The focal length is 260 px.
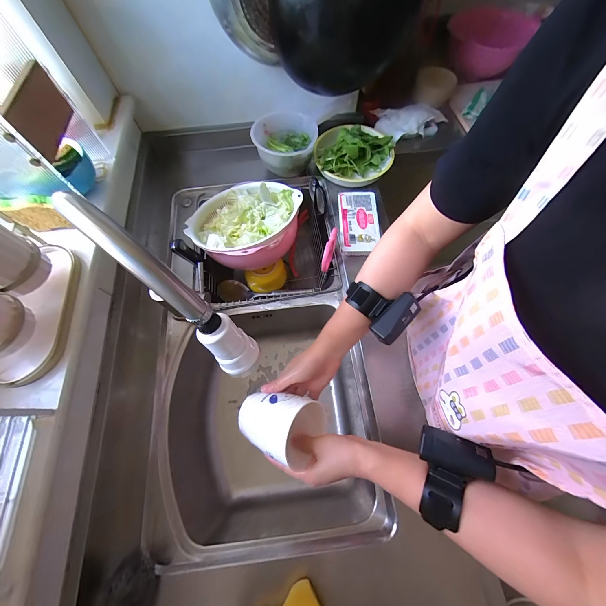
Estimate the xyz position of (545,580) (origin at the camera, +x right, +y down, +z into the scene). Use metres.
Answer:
(0.195, 0.223, 0.210)

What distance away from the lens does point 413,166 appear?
0.726m

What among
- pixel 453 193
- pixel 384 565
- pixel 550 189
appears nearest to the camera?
pixel 550 189

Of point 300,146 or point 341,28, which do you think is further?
point 300,146

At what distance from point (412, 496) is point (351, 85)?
2.322 ft

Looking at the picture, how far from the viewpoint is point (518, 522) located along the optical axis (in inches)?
9.31

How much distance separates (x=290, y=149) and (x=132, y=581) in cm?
79.0

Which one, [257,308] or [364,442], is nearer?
[364,442]

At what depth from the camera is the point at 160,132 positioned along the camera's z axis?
0.689 m

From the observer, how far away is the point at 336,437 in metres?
0.341

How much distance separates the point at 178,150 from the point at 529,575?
3.118 feet

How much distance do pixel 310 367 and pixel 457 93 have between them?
951 mm

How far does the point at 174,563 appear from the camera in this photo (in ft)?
1.314

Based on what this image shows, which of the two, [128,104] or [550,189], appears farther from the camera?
[128,104]

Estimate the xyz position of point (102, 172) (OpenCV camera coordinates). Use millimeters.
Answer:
(-378, -246, 493)

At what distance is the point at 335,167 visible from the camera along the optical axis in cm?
63.2

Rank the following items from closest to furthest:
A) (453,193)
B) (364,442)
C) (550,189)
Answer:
(550,189) < (453,193) < (364,442)

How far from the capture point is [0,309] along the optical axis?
30.8 centimetres

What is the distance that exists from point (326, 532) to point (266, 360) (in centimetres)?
37.9

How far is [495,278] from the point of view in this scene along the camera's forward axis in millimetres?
215

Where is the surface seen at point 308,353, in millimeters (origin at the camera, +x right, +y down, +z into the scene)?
(8, 72, 372)

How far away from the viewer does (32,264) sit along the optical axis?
1.156 feet

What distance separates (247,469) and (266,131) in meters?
0.820
